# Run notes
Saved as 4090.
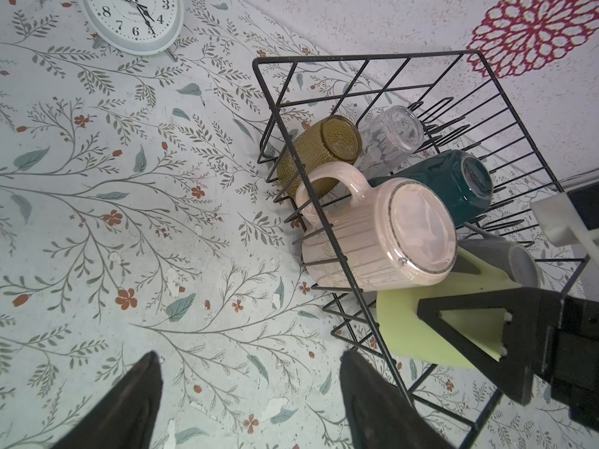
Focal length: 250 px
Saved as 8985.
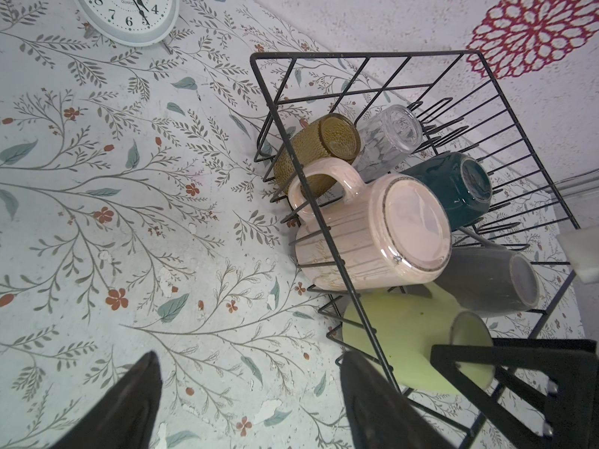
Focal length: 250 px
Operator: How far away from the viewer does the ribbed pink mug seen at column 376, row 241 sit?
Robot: 205 mm
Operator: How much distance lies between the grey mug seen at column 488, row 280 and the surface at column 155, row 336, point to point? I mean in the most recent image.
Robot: 333 mm
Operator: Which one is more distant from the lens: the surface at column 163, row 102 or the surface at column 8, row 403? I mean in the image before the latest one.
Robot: the surface at column 163, row 102
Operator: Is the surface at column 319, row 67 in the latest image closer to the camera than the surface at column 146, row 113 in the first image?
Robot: no
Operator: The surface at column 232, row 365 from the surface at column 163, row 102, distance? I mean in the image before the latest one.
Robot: 285 mm
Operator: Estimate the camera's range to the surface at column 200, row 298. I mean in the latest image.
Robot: 238 mm
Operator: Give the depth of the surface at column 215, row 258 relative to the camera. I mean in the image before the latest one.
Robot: 259 mm
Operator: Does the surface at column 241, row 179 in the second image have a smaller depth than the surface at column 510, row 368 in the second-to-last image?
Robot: no
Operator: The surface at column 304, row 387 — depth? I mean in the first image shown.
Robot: 270 mm
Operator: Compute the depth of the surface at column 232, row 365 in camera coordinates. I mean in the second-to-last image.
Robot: 240 mm
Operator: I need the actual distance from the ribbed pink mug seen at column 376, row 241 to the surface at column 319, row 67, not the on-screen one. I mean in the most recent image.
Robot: 331 mm
